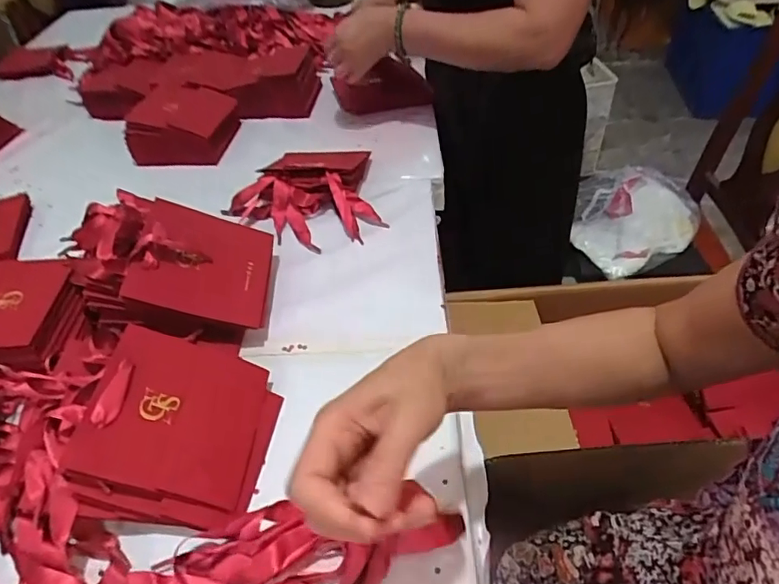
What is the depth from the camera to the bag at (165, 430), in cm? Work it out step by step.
Opposite edges: (92, 397), (254, 440)
Physical size across the line of sight ~ 15.2 cm
Apparent size = sqrt((254 - 92)**2 + (440 - 397)**2) = 168 px
Focal length ~ 530 px
Depth = focal length * physical size / apparent size = 530 * 15.2 / 168 = 48.0 cm
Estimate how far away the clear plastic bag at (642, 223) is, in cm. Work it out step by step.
Opposite edges: (573, 222), (700, 222)
Physical size across the line of sight ~ 28.5 cm
Apparent size = 700 - 573 = 127 px
Depth = focal length * physical size / apparent size = 530 * 28.5 / 127 = 118.9 cm
